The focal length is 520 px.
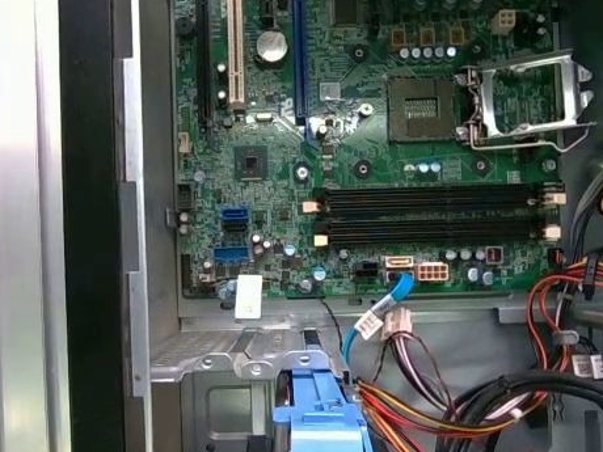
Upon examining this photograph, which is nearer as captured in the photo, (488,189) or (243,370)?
(243,370)

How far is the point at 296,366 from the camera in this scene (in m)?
0.190

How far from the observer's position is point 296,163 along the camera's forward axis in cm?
33.4

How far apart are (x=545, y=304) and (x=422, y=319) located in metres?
0.076

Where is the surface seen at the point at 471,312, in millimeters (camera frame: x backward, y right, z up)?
(-339, 111, -57)

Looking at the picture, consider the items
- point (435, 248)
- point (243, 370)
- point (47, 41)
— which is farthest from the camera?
point (47, 41)

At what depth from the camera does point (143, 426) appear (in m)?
0.177

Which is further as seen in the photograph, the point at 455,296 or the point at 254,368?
the point at 455,296

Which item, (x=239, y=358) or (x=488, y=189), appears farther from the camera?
(x=488, y=189)

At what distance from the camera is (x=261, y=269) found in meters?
0.328

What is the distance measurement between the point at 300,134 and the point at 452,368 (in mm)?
182

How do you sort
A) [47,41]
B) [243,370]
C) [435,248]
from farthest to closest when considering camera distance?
[47,41] → [435,248] → [243,370]

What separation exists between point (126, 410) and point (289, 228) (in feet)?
0.581

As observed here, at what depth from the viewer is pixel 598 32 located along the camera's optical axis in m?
0.306

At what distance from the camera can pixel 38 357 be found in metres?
0.344

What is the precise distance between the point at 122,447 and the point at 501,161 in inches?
10.87

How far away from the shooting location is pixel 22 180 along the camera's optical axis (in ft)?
1.153

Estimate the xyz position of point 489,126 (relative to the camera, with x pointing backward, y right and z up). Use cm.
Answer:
(-32.8, 11.6, 6.1)

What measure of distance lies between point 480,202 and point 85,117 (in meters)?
0.240

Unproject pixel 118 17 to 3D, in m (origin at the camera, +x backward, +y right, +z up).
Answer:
(-0.183, -0.064, 0.073)

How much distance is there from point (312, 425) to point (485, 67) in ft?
0.899

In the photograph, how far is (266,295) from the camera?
0.330 meters

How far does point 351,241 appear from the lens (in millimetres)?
327
